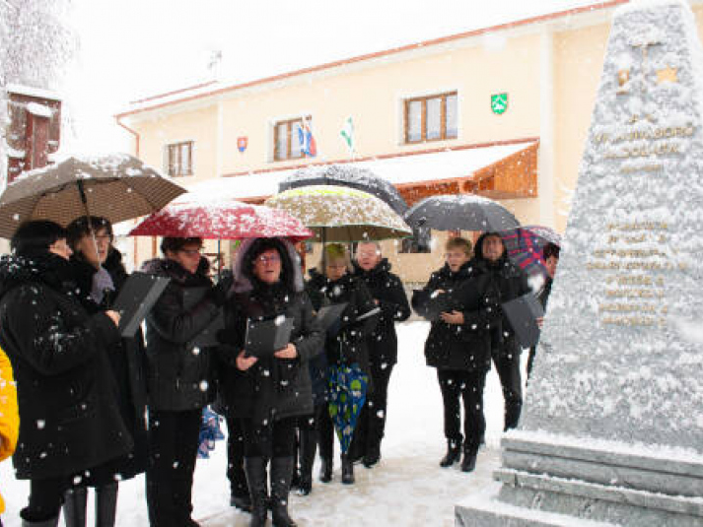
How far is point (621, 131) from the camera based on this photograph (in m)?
2.87

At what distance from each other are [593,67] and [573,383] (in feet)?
40.1

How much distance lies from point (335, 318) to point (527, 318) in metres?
1.15

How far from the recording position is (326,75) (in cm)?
1695

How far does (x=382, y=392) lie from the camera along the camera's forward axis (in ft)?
16.0

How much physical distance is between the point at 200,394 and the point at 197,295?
0.52m

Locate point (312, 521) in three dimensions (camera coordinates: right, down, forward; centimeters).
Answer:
(-23, 151, 370)

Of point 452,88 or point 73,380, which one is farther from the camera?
point 452,88

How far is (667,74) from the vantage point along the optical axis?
9.23 feet

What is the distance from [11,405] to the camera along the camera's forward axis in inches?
75.6

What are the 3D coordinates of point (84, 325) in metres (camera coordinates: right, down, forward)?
(-1.15, 0.27, 2.72)

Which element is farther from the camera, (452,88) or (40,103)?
(452,88)

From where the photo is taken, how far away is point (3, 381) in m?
1.93

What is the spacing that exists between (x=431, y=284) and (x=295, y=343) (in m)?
1.66

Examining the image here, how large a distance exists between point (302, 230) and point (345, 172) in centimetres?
179

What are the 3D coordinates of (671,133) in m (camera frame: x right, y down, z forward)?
(1.40, -0.57, 2.76)

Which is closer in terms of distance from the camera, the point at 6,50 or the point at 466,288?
the point at 466,288

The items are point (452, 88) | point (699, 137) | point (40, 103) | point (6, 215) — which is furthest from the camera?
point (452, 88)

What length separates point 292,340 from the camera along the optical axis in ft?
11.8

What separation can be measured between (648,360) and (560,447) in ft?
1.75

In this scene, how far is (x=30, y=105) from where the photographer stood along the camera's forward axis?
419cm

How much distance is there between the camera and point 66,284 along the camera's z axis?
9.11 feet

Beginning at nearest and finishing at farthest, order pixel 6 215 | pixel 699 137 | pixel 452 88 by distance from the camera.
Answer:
pixel 699 137, pixel 6 215, pixel 452 88
